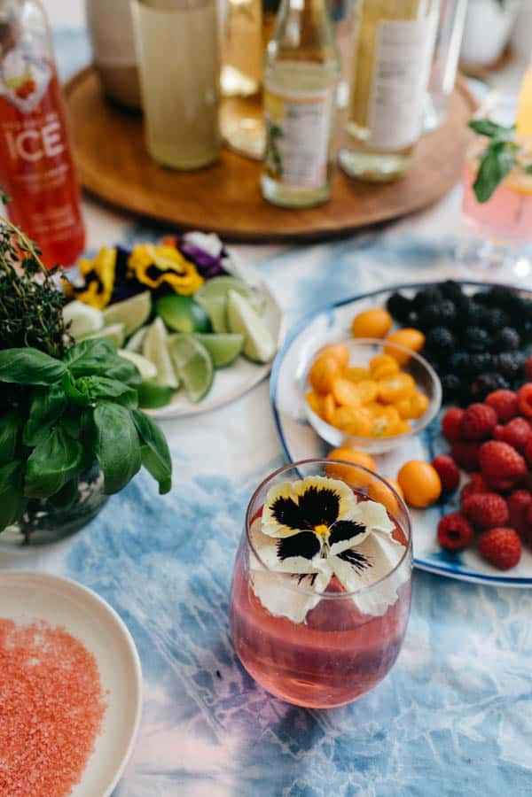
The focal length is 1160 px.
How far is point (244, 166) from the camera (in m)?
0.981
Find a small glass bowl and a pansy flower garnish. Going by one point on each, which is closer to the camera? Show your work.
Small glass bowl: pixel (363, 359), depth ≈ 78.7 cm
Pansy flower garnish: pixel (321, 547), depth ≈ 57.7 cm
Depths: 57.7 < 78.7
Answer: pansy flower garnish
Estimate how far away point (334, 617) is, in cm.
56.0
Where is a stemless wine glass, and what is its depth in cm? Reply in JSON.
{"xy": [321, 582], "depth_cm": 56.5}
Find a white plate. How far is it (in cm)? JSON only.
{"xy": [241, 366], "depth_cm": 79.8}
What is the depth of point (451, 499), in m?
0.713
